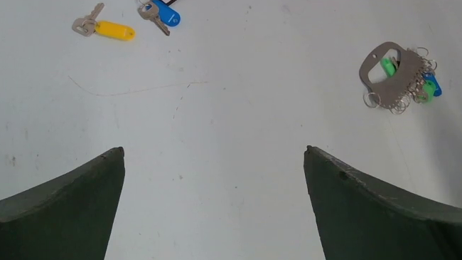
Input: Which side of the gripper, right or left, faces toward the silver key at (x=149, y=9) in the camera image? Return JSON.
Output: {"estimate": "left"}
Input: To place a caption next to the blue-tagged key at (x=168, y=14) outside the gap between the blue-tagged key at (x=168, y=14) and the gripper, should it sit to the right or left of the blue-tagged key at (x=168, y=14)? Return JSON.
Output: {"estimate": "left"}
